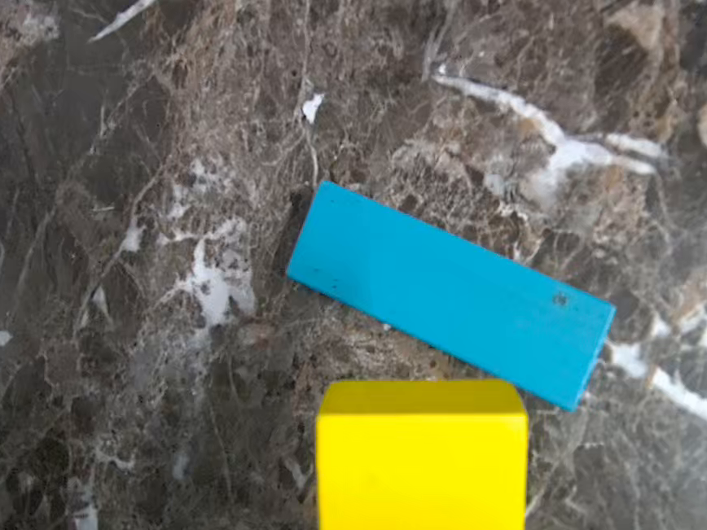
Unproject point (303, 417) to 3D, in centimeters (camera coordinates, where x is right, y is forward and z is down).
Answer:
(-1.5, 17.5, 4.6)

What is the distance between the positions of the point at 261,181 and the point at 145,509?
0.11 metres

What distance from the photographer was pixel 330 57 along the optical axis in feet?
0.59

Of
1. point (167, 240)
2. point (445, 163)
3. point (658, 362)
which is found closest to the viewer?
point (658, 362)

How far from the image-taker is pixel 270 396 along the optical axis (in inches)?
7.04

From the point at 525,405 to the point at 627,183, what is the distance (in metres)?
0.07

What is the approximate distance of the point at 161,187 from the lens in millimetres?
195

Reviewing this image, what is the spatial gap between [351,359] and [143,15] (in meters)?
0.13

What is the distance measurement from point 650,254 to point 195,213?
0.472 feet

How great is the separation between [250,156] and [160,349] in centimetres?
6.8

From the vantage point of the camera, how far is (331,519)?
0.08 m

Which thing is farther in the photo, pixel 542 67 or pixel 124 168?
pixel 124 168

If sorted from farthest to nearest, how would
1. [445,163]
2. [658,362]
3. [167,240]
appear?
1. [167,240]
2. [445,163]
3. [658,362]

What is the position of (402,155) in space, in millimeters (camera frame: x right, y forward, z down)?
(16, 172, -32)

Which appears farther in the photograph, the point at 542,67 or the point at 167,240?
the point at 167,240

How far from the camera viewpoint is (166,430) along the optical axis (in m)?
0.19

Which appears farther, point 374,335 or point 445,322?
point 374,335

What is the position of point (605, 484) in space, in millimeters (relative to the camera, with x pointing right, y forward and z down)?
(72, 148, 59)

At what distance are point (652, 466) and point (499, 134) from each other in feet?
0.33

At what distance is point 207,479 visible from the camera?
0.18 m

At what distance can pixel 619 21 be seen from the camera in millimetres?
156

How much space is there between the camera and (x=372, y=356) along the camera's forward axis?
17.0 centimetres

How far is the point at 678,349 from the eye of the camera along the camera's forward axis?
14.5cm
